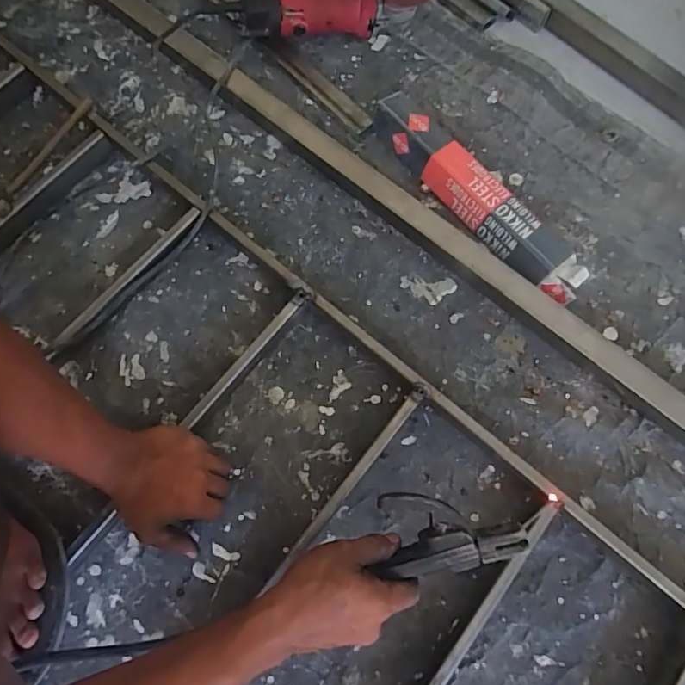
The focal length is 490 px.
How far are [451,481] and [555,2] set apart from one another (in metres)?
0.69

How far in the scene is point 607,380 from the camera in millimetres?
574

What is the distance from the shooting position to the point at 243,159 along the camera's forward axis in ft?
2.11

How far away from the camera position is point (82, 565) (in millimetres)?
526

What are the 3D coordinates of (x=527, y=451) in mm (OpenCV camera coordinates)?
(206, 121, 550)

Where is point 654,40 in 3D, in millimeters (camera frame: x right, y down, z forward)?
(479, -466, 743)

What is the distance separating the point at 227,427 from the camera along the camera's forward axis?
565 millimetres

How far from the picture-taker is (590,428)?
55.2 cm

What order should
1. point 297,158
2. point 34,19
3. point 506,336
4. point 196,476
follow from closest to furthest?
point 196,476 → point 506,336 → point 297,158 → point 34,19

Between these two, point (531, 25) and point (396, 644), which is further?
point (531, 25)

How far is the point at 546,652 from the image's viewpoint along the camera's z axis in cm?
50.5

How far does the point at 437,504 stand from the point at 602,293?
356 mm

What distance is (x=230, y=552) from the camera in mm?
529

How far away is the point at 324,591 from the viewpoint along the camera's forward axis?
15.45 inches

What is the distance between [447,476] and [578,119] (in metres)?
0.52

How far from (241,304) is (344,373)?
6.10 inches

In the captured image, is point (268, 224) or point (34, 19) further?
point (34, 19)

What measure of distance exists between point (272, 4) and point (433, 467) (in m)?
0.63

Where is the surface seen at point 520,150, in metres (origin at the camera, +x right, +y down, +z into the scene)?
(0.240, -0.260, 0.655)

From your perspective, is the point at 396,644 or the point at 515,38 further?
the point at 515,38

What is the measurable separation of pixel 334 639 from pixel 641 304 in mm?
510

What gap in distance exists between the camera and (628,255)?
2.027ft

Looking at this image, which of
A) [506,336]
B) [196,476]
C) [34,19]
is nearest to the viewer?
[196,476]
